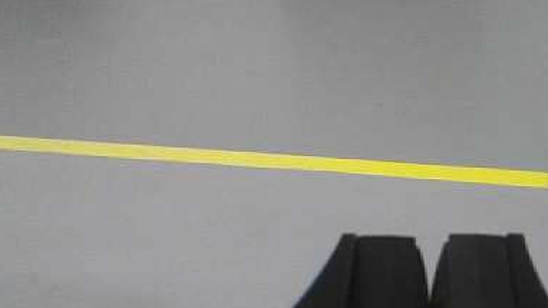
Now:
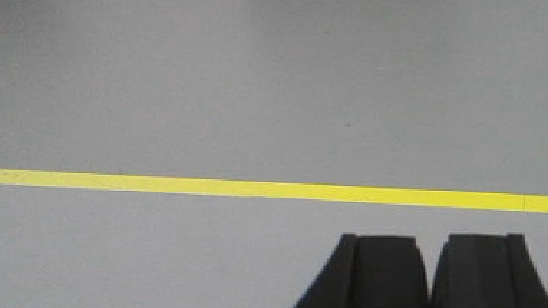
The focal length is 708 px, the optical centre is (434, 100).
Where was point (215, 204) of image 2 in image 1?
[252, 174]
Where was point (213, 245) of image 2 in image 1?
[249, 211]
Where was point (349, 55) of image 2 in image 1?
[380, 40]
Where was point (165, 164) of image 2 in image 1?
[205, 137]
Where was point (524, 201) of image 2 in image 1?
[546, 178]
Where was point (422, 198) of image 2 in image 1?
[448, 173]
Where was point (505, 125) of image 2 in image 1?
[530, 108]
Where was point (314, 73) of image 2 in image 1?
[346, 56]
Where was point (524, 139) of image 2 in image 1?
out of view
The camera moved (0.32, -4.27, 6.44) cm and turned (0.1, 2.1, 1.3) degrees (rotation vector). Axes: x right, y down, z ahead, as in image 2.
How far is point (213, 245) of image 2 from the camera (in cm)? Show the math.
In image 1: (249, 211)
Lens distortion: small
Without the rotation = (249, 211) rotated by (-0.1, -2.1, -1.3) degrees = (224, 218)
Shift in y = 218 - 245 = -27 px
Pixels from centre = 218 - 100 = 118 px
Depth = (focal length * move down - pixels from centre * move ahead) / shift = (708 * (-4.27) - 118 * 6.44) / (-27) = (-3023.16 - 759.92) / (-27) = -3783.08 / (-27) = 140.1 cm
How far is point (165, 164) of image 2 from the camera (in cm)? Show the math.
In image 1: (205, 137)
Lens distortion: small
Without the rotation = (205, 137) rotated by (-0.1, -2.1, -1.3) degrees = (177, 144)
Shift in y = 144 - 164 = -20 px
Pixels from centre = 144 - 100 = 44 px
Depth = (focal length * move down - pixels from centre * move ahead) / shift = (708 * (-4.27) - 44 * 6.44) / (-20) = (-3023.16 - 283.36) / (-20) = -3306.52 / (-20) = 165.3 cm
